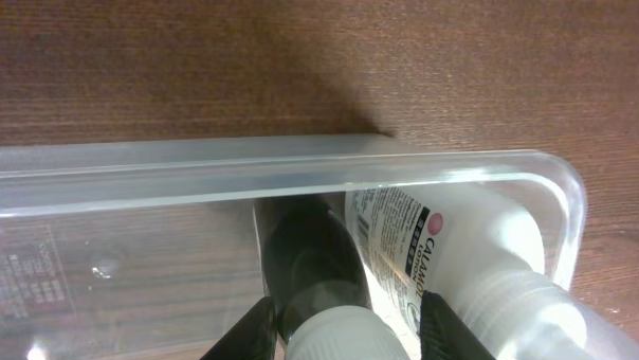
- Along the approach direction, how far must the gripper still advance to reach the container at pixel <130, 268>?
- 6.4 cm.
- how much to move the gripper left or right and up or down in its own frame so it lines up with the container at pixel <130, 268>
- Move the gripper 10.1 cm left and 3.4 cm down.
